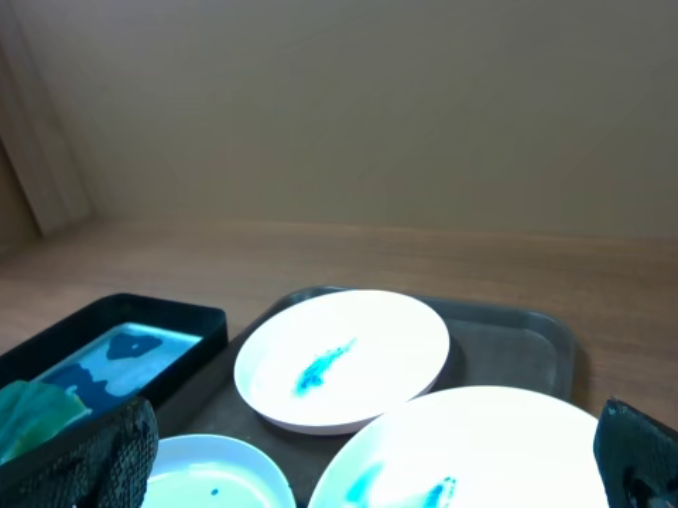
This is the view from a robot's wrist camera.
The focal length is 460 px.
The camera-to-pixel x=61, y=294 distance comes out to 66cm.
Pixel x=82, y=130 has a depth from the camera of 93cm.
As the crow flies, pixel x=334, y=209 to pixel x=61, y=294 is 40cm.
